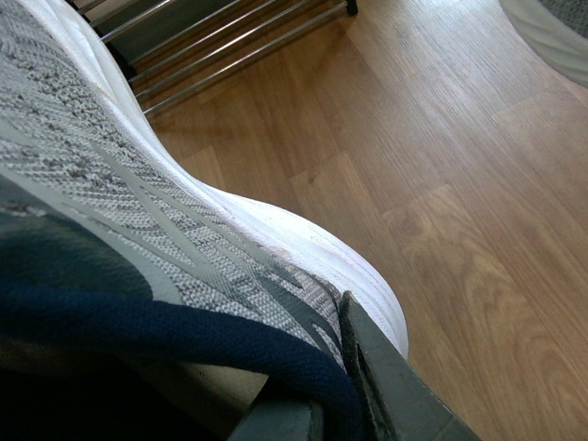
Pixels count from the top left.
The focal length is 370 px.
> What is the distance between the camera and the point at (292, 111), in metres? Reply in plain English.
The distance from the camera to the point at (292, 111) is 0.689 metres.
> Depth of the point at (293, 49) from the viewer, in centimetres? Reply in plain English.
From the lens, the point at (293, 49) is about 75.8 centimetres away.
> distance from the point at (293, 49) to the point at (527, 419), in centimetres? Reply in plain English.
A string stretched from the point at (293, 49) to the point at (527, 419) would measure 72.2 centimetres.
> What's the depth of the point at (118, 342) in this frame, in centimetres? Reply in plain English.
In this image, the depth of the point at (118, 342) is roughly 5.6 centimetres.
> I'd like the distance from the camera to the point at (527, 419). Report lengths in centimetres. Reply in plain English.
The point at (527, 419) is at a depth of 42.8 centimetres.
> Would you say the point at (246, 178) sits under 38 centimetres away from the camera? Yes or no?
no
